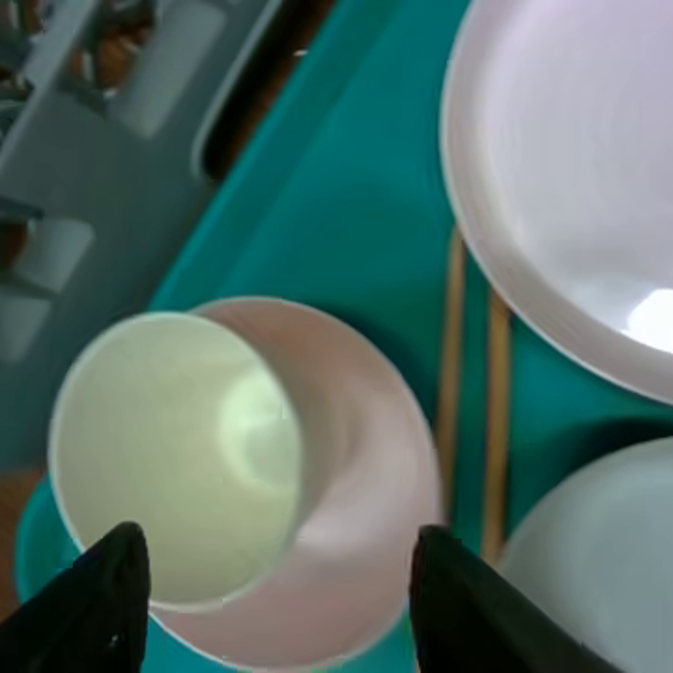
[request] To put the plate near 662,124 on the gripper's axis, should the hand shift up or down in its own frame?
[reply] Up.
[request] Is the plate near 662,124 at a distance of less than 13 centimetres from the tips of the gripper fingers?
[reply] No.
